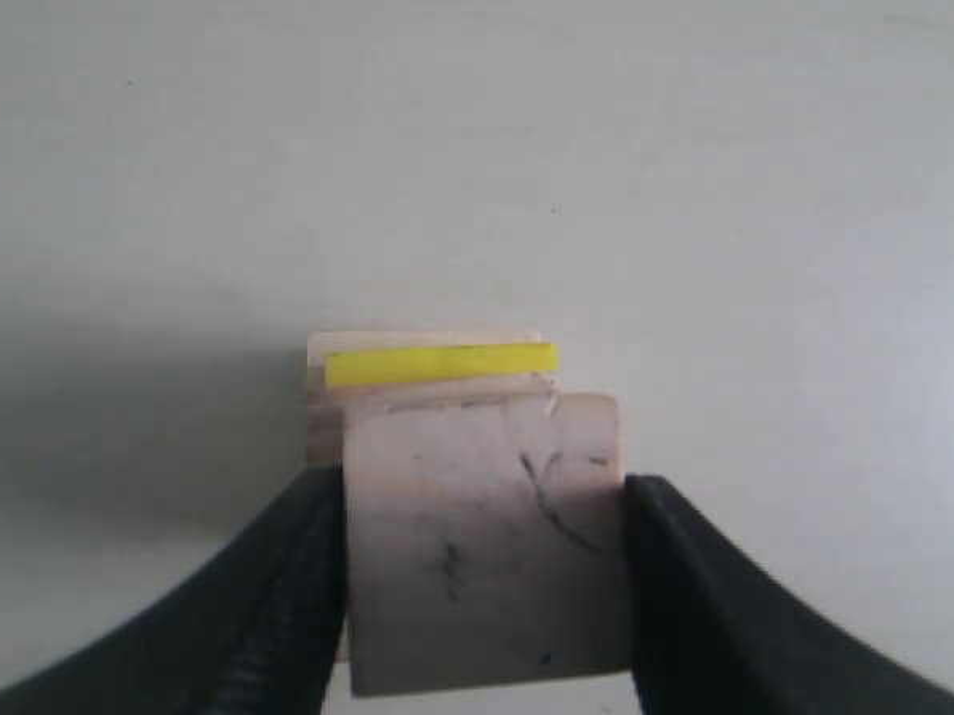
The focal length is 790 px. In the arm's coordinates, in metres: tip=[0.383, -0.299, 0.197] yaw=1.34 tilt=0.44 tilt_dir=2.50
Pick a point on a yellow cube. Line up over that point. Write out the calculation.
Yellow cube: at (439, 367)
Where the gripper would land: (494, 530)
Error right in the image ≈ 0.002 m
Error up in the image ≈ 0.023 m
Image right, in the arm's axes = (cos(yaw), sin(yaw)) = (cos(1.34), sin(1.34)) = (0.229, 0.973)
Image up, in the arm's axes = (-sin(yaw), cos(yaw)) = (-0.973, 0.229)
Move = error right * image right + error up * image up = 0.002 * (0.229, 0.973) + 0.023 * (-0.973, 0.229) = (-0.022, 0.007) m
Goal = tip + move = (0.383, -0.299) + (-0.022, 0.007) = (0.361, -0.292) m
Length of the move = sqrt((-0.022)^2 + 0.007^2) = 0.023 m
Lined up to begin with (within 0.02 m)? 0.023 >= 0.02, so no
